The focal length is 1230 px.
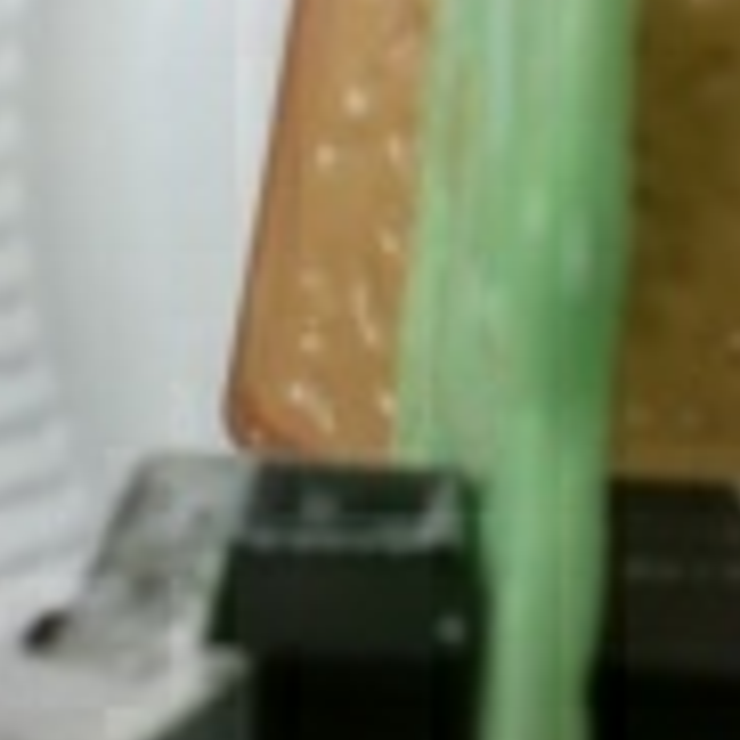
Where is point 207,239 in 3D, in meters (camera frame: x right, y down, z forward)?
(-0.019, -0.015, 0.142)

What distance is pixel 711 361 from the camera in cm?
10.5

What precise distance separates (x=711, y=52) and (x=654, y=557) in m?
0.055

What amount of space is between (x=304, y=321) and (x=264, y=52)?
0.113 ft

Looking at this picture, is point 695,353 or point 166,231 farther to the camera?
point 166,231

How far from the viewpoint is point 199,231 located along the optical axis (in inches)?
5.62

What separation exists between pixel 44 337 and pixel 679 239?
0.263ft

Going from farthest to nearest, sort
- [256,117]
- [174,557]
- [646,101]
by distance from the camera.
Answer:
[256,117] > [646,101] > [174,557]

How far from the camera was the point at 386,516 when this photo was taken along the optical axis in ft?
0.216

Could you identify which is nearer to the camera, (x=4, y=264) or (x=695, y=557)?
(x=695, y=557)

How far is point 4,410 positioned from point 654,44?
0.089 metres

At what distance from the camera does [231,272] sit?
14.2 cm

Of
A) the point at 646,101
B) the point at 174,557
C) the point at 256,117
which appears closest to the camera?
the point at 174,557

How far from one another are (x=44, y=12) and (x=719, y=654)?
11.5cm

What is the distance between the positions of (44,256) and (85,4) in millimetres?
29

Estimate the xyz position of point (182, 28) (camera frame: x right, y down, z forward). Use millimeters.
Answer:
(-21, -38, 139)

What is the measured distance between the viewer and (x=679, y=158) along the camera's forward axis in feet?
0.340

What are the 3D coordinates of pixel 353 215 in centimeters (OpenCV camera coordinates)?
(-0.1, -1.4, 11.4)

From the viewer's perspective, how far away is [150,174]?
144 mm

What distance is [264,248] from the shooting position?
4.71 inches

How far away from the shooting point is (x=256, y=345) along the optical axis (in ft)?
0.397

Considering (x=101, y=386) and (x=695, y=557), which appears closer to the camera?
(x=695, y=557)

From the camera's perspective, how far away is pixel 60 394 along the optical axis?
0.151 meters
